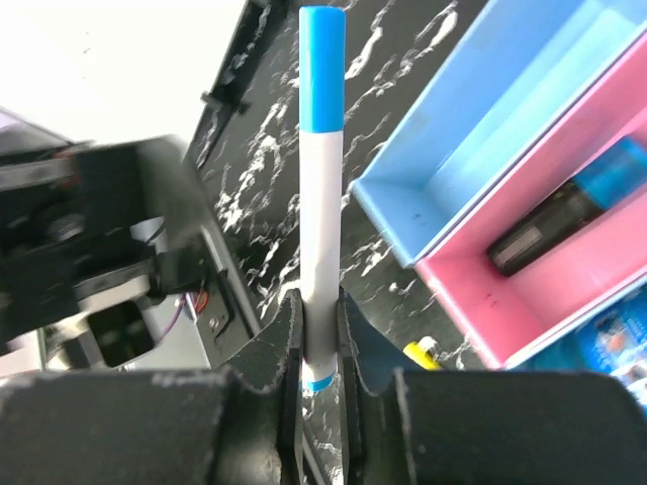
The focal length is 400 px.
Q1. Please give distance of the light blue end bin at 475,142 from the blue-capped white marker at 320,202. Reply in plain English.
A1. Measured in 3D, the distance from the light blue end bin at 475,142 to the blue-capped white marker at 320,202 is 21 centimetres.

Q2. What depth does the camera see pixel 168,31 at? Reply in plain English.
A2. The estimated depth of pixel 168,31 from the camera is 47 centimetres.

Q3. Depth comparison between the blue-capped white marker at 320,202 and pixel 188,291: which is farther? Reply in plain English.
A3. Of the blue-capped white marker at 320,202 and pixel 188,291, the one sitting further away is pixel 188,291.

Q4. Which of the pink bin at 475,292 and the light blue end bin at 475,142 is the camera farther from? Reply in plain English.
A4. In this photo, of the pink bin at 475,292 and the light blue end bin at 475,142, the more distant one is the light blue end bin.

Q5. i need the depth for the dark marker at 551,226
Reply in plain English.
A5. The scene depth at the dark marker at 551,226 is 24 centimetres.

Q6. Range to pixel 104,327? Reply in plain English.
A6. Pixel 104,327 appears at a camera distance of 26 centimetres.

